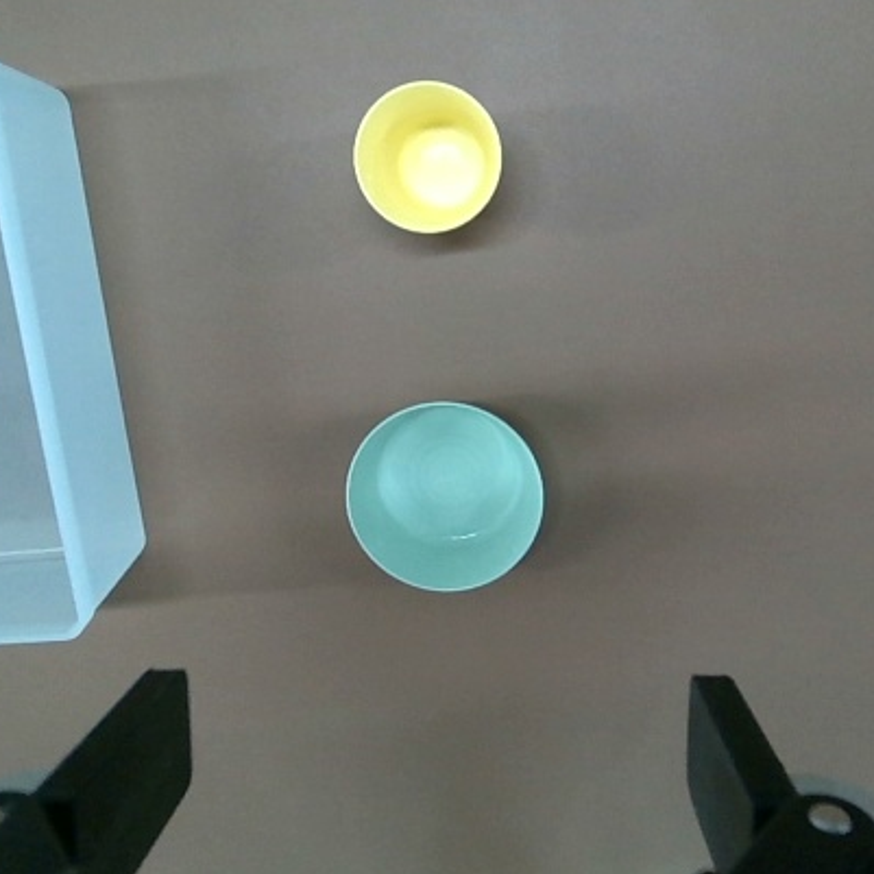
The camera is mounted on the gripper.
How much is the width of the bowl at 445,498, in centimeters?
Looks like 12.3 centimeters.
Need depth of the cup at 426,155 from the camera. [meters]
0.511 meters or so.
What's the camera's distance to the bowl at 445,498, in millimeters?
The camera is 556 millimeters from the bowl at 445,498.
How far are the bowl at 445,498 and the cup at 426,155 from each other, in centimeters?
21.9 centimeters
